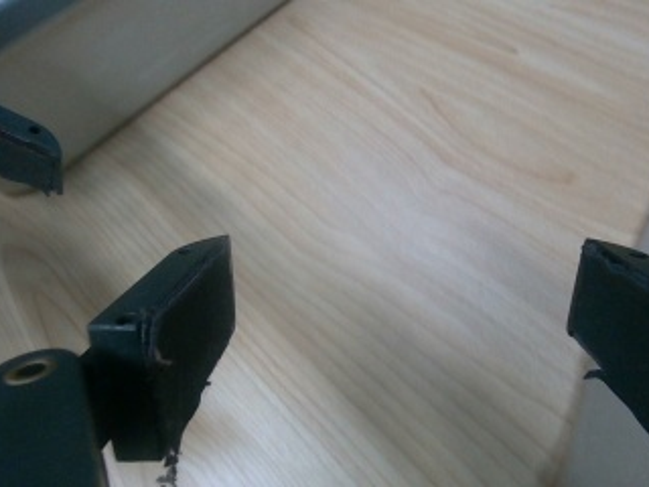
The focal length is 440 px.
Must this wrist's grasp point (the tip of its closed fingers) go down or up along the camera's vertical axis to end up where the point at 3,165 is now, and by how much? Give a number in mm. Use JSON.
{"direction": "up", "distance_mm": 32}

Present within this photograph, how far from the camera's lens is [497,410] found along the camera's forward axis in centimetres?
16.7

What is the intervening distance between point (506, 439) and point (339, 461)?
64 mm

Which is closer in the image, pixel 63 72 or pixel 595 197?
pixel 595 197

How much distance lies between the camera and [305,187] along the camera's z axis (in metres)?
0.23

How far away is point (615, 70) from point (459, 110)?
0.295 ft

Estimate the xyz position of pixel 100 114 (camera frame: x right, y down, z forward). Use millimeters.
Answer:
(-129, -75, 265)

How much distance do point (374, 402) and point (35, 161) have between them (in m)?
0.15

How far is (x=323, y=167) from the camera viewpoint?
0.24m

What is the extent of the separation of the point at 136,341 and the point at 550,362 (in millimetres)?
162

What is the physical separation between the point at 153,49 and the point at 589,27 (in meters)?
0.26

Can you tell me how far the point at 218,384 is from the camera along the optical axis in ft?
0.64

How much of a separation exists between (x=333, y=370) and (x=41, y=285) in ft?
0.53

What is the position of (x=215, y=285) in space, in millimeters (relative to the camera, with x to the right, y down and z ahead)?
(-21, 8, 88)

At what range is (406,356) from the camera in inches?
7.25

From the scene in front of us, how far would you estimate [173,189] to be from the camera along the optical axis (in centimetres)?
25.2

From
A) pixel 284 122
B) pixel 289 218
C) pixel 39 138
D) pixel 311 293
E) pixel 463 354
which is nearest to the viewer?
pixel 39 138

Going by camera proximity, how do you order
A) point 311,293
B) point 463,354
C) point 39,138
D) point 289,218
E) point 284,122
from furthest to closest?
1. point 284,122
2. point 289,218
3. point 311,293
4. point 463,354
5. point 39,138

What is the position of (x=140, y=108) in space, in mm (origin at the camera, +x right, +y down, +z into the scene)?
(-113, -84, 282)

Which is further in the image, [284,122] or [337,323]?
[284,122]

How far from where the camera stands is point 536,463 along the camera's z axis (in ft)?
0.51

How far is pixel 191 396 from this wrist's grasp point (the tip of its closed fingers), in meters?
0.06

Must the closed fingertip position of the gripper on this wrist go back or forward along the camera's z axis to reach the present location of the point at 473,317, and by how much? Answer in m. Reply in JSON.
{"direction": "forward", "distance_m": 0.074}

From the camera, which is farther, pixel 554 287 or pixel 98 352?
pixel 554 287

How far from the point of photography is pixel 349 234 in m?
0.22

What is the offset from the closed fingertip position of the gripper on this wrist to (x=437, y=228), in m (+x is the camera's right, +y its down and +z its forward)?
(0.037, -0.014, 0.097)

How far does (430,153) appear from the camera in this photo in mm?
230
